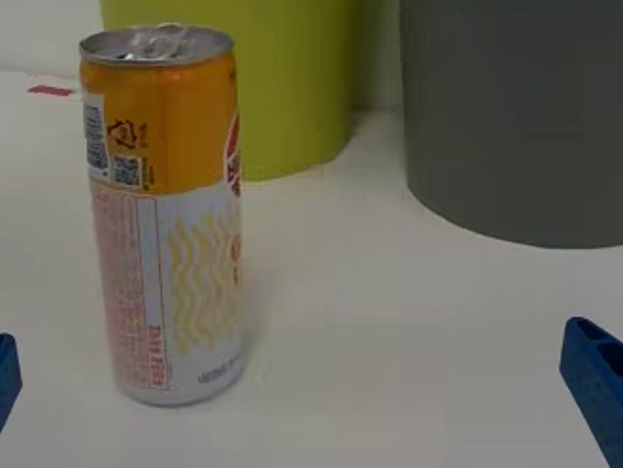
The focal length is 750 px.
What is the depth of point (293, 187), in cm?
46.8
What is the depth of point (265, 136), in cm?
46.8
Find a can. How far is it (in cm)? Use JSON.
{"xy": [163, 159], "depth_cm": 23.8}
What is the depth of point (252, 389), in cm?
28.6
